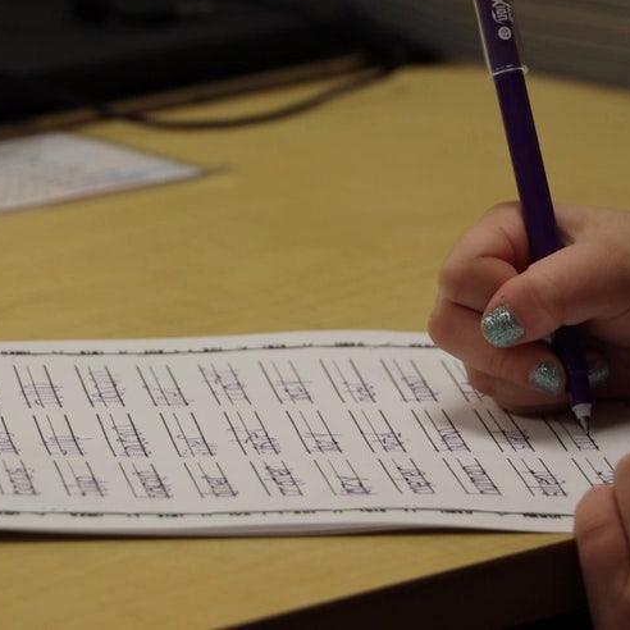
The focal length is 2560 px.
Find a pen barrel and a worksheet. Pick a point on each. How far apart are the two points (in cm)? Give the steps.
Pen barrel: pixel (528, 165), depth ≈ 69.7 cm
Worksheet: pixel (156, 439), depth ≈ 66.9 cm
Difference across the image ≈ 12.4 cm
Depth difference = 69.7 - 66.9 = 2.8 cm
Distance = sqrt(difference across the image^2 + depth difference^2) = sqrt(12.4^2 + 2.8^2) = 12.7 cm
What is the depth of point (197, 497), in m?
0.636
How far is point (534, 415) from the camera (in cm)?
69.5
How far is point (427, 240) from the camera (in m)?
0.840
